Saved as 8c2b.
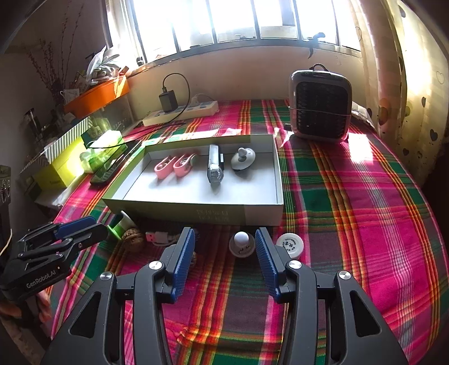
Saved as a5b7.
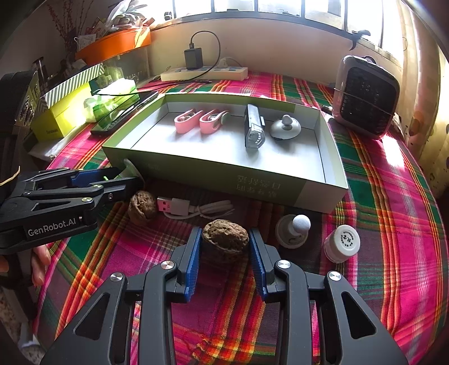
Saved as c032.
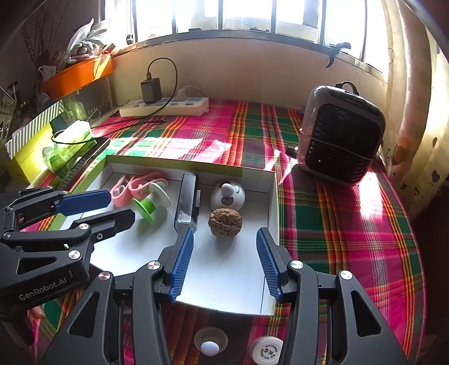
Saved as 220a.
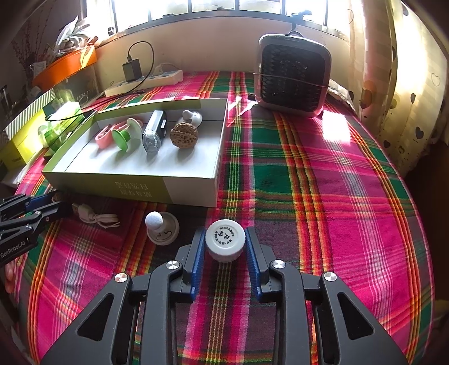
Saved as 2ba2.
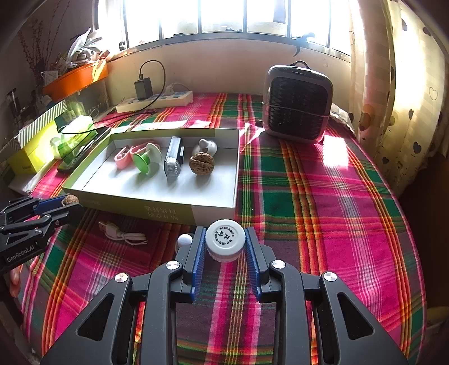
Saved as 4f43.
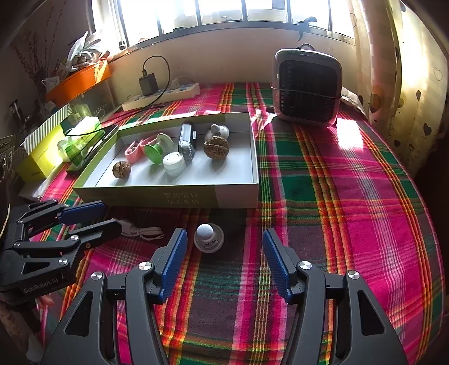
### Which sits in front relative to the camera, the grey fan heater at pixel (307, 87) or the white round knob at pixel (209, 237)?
the white round knob

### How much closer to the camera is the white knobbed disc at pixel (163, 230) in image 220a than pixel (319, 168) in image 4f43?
0.081 metres

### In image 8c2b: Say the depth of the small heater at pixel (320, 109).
0.238 metres

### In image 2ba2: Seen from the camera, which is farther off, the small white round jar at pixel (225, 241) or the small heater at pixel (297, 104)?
the small heater

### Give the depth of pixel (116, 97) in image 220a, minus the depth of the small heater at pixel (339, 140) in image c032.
0.203 metres

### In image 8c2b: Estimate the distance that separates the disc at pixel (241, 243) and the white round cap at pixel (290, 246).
0.045 metres

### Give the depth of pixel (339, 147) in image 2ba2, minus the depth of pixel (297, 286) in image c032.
0.224 metres

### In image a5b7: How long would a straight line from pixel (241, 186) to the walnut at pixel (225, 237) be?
0.050 metres

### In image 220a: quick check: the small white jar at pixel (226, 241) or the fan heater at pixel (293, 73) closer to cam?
the small white jar

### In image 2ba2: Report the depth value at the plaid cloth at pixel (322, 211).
0.183 metres

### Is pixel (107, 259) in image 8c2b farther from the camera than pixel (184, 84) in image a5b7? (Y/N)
N

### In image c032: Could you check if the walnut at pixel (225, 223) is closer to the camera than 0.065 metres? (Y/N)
N

